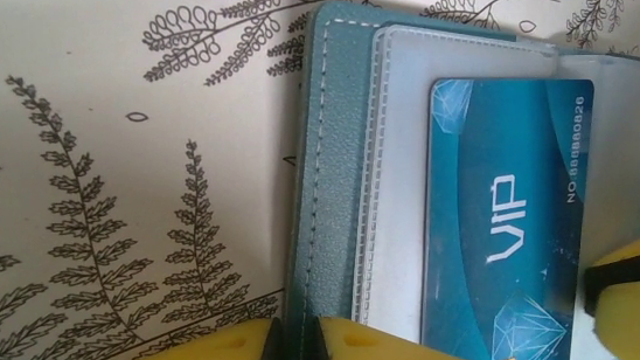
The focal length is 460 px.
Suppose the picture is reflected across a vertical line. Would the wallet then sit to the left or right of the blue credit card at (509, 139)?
Right.
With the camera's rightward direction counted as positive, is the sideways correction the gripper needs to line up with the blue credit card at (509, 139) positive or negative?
Positive.
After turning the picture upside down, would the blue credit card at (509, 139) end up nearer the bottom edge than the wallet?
No.
